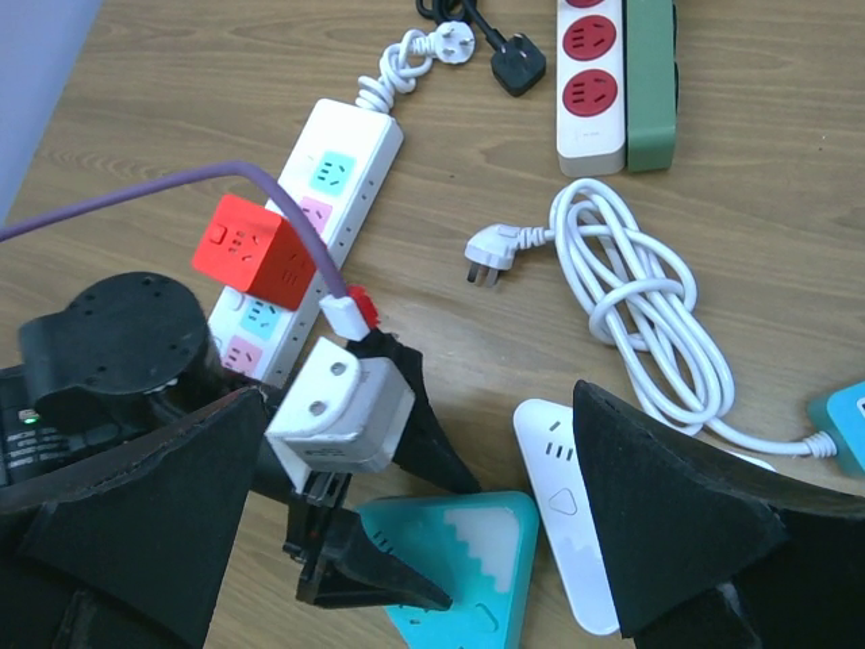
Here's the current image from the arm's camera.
Switching this landscape shot to portrait by rotating it 90 degrees to the right, is the red-outlet strip located at 595,76 above or below the red cube adaptor?
=> below
Suppose the camera faces due south. Is the white plug on the east or west side of the long white power strip located at 331,203?
=> west
If this photo were cut into a left photo and a right photo, which one, left or right, would the green strip located at 656,56 mostly fit into?
=> right
To push the red cube adaptor away from the white plug, which side of the red cube adaptor does my hand go on, left or right, from the camera's view?
=> right
From the camera's view, does putting your hand on the right side of the long white power strip located at 331,203 and pushing move the long white power strip located at 331,203 toward the green strip located at 656,56?
=> no
